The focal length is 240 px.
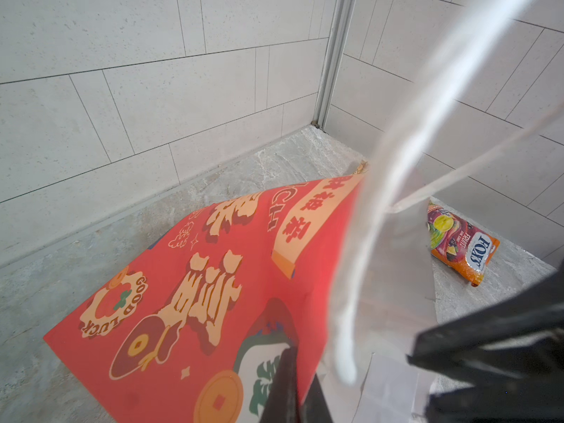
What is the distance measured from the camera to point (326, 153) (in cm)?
62.8

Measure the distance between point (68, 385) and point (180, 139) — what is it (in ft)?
1.220

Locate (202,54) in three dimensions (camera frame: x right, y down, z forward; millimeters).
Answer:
(-133, -250, 417)

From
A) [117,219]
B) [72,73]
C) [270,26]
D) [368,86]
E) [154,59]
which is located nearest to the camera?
[72,73]

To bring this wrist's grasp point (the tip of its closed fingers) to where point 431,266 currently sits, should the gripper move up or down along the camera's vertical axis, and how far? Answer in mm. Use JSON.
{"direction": "down", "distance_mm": 34}

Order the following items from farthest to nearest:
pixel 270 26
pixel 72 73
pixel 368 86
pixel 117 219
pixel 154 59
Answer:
pixel 368 86, pixel 270 26, pixel 117 219, pixel 154 59, pixel 72 73

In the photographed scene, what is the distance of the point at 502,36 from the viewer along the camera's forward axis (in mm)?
428

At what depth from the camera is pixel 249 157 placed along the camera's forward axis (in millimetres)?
568

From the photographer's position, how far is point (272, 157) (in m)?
0.587

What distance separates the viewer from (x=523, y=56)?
0.419 m

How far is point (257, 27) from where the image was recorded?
0.459 metres

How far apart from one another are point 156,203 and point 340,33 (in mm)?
589

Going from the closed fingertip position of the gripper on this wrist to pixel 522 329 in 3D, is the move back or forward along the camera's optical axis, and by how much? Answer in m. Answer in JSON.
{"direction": "back", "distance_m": 0.018}

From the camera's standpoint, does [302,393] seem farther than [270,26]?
No

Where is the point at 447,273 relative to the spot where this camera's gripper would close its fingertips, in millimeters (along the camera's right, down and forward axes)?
(297, 52, 317)

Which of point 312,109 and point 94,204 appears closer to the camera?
point 94,204

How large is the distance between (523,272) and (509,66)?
1.234ft

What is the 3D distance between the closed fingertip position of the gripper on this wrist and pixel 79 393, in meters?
0.309

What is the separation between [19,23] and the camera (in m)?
0.273

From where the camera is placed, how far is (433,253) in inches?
16.99

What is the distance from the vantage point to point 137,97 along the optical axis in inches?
15.15

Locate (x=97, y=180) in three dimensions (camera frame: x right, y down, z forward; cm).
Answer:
(-30.2, -4.7, 40.8)

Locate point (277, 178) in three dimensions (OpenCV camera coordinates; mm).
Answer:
(-8, -69, 536)

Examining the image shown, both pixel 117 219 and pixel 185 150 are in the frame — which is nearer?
pixel 117 219

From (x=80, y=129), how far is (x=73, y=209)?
126 mm

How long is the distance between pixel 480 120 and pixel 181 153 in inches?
25.46

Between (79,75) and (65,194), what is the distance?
0.551ft
